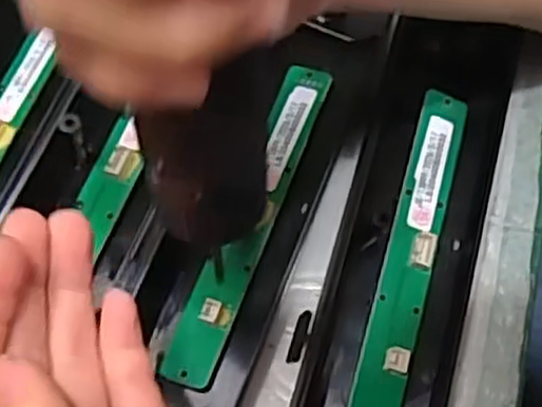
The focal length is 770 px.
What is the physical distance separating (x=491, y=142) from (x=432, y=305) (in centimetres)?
7.7

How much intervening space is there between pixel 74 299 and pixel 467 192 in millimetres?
157

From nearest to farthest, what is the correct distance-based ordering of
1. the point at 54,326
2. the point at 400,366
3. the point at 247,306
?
the point at 54,326 → the point at 400,366 → the point at 247,306

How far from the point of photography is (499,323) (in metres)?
0.288

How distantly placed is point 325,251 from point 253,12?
6.52 inches

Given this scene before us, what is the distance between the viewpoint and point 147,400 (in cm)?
23.1

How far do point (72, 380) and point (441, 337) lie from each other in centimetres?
13.3

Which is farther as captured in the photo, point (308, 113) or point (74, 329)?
point (308, 113)

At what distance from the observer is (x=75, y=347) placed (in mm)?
232

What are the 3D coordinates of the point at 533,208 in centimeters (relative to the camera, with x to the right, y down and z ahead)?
(10.6, 0.2, 30.7)

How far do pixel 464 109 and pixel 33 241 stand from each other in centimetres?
17.7

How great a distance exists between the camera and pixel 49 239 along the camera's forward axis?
0.235 metres

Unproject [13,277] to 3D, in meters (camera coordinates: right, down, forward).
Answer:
(-0.071, 0.021, 0.215)

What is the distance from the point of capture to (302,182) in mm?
307

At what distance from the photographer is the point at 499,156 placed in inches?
12.39

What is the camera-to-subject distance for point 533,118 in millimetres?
322

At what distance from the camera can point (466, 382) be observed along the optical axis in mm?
278

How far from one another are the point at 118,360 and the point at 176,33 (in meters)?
0.122

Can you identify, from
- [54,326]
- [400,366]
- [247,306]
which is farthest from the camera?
[247,306]

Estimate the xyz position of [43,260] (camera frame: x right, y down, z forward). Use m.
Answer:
(-0.068, 0.017, 0.233)

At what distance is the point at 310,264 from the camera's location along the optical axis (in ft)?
0.985

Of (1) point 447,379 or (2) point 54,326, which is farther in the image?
(1) point 447,379
